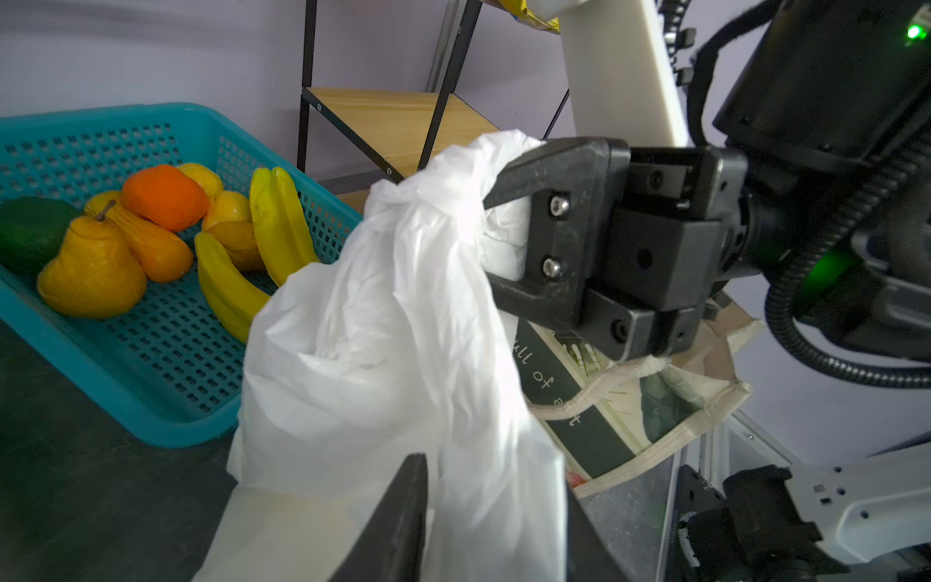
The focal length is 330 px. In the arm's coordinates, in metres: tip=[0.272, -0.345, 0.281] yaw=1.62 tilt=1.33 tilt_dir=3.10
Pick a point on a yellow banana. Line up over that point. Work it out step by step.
Yellow banana: at (237, 299)
Where the gripper would land: (468, 475)
Error right in the image ~ -0.164 m
Error up in the image ~ 0.192 m
Image right, in the arm's axes = (cos(yaw), sin(yaw)) = (cos(1.62), sin(1.62)) = (-0.049, 0.999)
Image up, in the arm's axes = (-sin(yaw), cos(yaw)) = (-0.999, -0.049)
Move = error right * image right + error up * image up = -0.164 * (-0.049, 0.999) + 0.192 * (-0.999, -0.049) = (-0.184, -0.173) m
New position = tip + move = (0.272, -0.345) + (-0.184, -0.173) = (0.088, -0.518) m
Distance to move = sqrt((-0.184)**2 + (-0.173)**2) = 0.253 m
Already lined up (within 0.02 m)? 0.253 >= 0.02, so no
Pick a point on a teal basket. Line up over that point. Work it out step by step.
Teal basket: at (156, 360)
Where the gripper would land: (468, 475)
Error right in the image ~ -0.219 m
Error up in the image ~ 0.155 m
Image right, in the arm's axes = (cos(yaw), sin(yaw)) = (cos(1.62), sin(1.62)) = (-0.049, 0.999)
Image up, in the arm's axes = (-sin(yaw), cos(yaw)) = (-0.999, -0.049)
Move = error right * image right + error up * image up = -0.219 * (-0.049, 0.999) + 0.155 * (-0.999, -0.049) = (-0.144, -0.226) m
New position = tip + move = (0.272, -0.345) + (-0.144, -0.226) = (0.128, -0.571) m
Distance to move = sqrt((-0.144)**2 + (-0.226)**2) = 0.268 m
Already lined up (within 0.02 m)? 0.268 >= 0.02, so no
